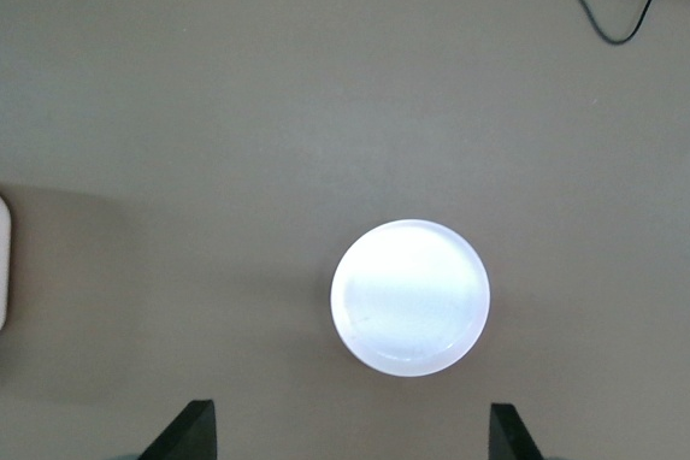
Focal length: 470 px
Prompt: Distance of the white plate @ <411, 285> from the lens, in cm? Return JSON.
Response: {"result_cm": 55.5}

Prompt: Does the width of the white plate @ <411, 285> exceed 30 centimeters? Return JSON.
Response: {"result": false}

